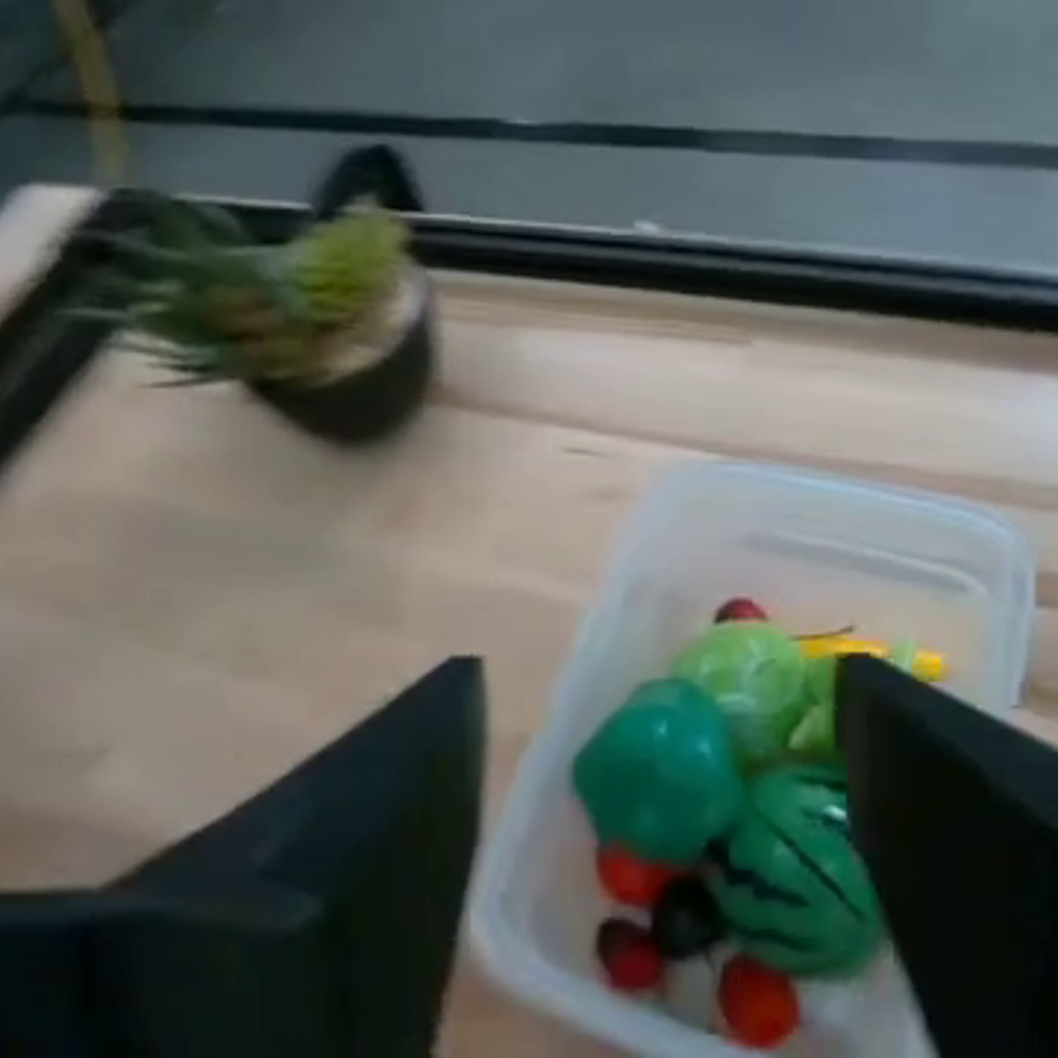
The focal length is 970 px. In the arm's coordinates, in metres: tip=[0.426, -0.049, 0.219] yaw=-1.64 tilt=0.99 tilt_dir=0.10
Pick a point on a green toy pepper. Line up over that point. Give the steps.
Green toy pepper: at (659, 783)
Where the gripper would land: (799, 1014)
Gap right in the image ≈ -0.029 m
Gap up in the image ≈ 0.050 m
Image right, in the arm's axes = (cos(yaw), sin(yaw)) = (cos(-1.64), sin(-1.64)) = (-0.069, -0.998)
Image up, in the arm's axes = (-sin(yaw), cos(yaw)) = (0.998, -0.069)
Move = gap right × image right + gap up × image up = -0.029 × (-0.069, -0.998) + 0.050 × (0.998, -0.069) = (0.052, 0.025) m
Goal = tip + move = (0.426, -0.049) + (0.052, 0.025) = (0.478, -0.024) m
Distance to move = √(0.052² + 0.025²) = 0.058 m
Already lined up (within 0.02 m)? 0.058 ≥ 0.02, so no
